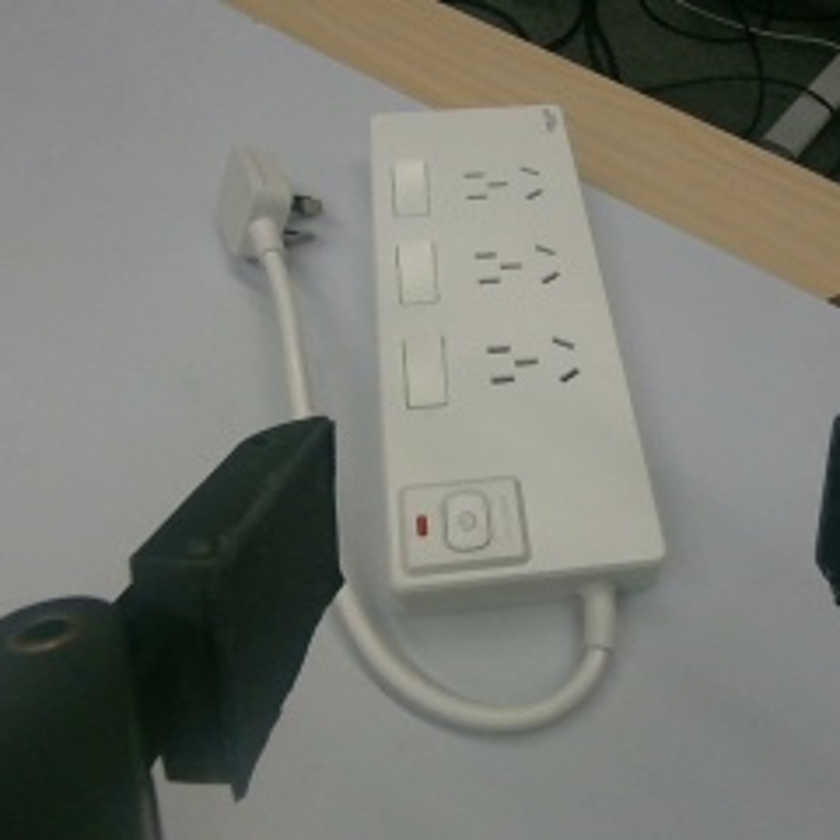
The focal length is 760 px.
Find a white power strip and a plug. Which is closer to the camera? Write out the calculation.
White power strip: at (523, 519), depth: about 23.5 cm
Plug: at (257, 201), depth: about 28.7 cm
Depths: 23.5 < 28.7
Closer: white power strip
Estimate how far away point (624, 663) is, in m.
0.239
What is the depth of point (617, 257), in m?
0.323
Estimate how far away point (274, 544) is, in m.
0.078
